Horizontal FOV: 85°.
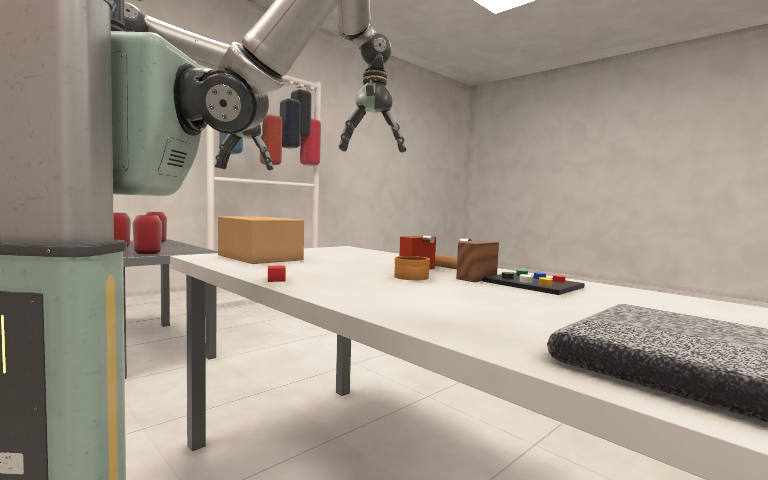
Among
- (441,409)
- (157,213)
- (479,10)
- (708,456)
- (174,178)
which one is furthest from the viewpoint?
(479,10)

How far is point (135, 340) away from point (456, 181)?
239.07 inches

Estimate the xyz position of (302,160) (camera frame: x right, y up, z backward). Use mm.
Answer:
(-893, 871, -4610)

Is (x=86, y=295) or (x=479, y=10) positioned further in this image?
(x=479, y=10)

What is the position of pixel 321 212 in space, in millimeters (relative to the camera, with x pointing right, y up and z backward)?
(-861, 379, -5795)

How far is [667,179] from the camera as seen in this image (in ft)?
18.841

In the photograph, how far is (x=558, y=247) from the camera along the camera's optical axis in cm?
685.2

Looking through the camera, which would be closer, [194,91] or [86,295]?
[86,295]

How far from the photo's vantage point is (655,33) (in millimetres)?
5353

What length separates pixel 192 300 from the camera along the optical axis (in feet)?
5.363

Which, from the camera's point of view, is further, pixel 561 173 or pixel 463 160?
pixel 463 160

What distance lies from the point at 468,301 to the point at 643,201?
606.4 centimetres

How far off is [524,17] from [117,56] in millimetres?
5369

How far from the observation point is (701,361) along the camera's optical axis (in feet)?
1.698

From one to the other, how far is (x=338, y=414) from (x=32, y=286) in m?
1.642

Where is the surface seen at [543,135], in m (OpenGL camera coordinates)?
(2.642, 1.731, -6.971)

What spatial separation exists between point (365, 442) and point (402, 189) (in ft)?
17.610

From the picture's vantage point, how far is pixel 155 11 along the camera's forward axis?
165.29 inches

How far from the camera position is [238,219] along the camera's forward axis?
5.176 ft

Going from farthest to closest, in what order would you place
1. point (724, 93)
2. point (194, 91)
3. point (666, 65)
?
1. point (666, 65)
2. point (724, 93)
3. point (194, 91)

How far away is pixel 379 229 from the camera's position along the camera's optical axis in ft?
21.610

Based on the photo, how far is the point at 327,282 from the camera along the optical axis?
1.217 metres

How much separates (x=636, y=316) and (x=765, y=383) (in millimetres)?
269
